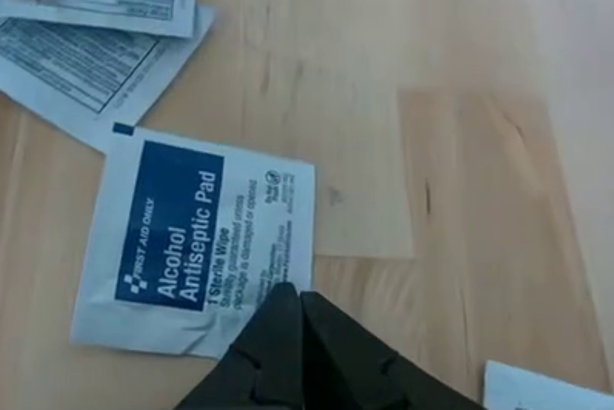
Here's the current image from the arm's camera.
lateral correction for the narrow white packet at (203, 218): left
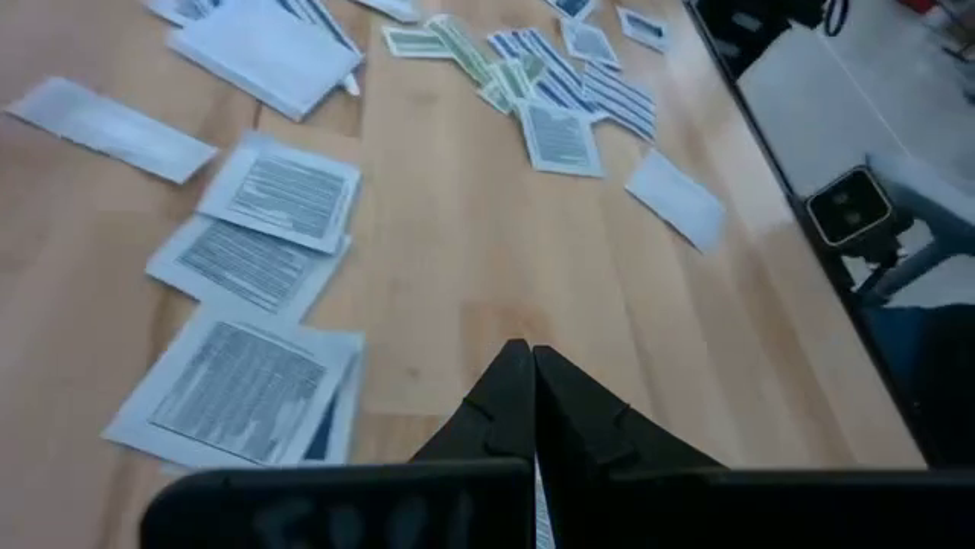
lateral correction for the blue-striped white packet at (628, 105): right
